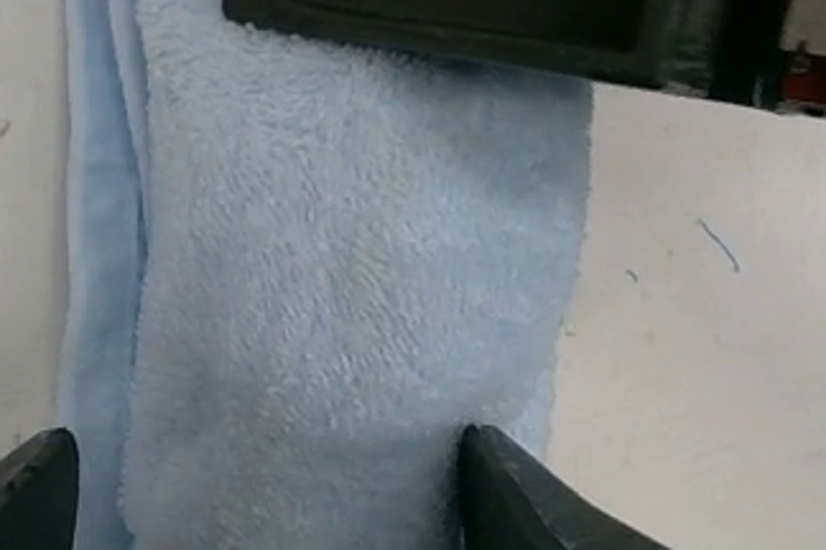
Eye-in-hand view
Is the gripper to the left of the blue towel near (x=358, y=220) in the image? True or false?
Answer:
True.
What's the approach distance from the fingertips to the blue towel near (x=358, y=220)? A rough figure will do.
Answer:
3 centimeters.
